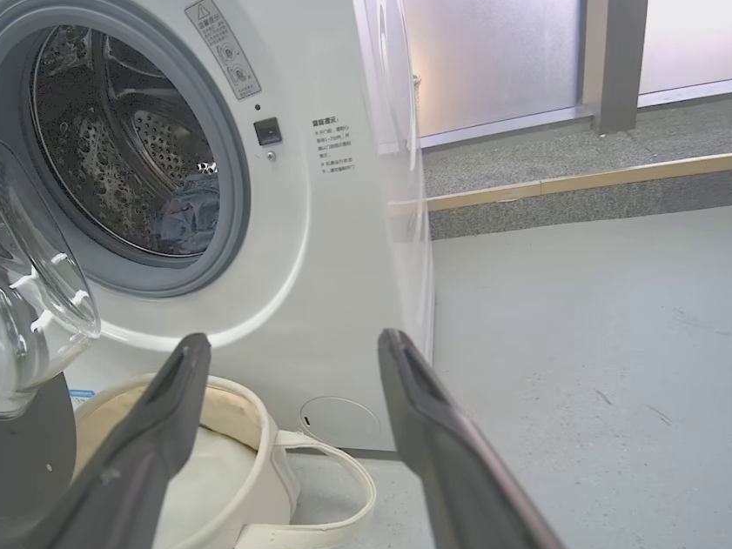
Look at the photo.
Is the washer at 304,277 nearer the camera than pixel 641,406, or is it the reverse? the washer at 304,277
Check if pixel 379,480 is closer to camera than pixel 715,46. yep
Depth difference? pixel 535,194 vs. pixel 320,151. 70.4 cm
which of pixel 556,117 and pixel 314,10 does the camera see from farther away pixel 556,117
Straight-line distance, the washer at 304,277 to pixel 535,194? 80.4 cm
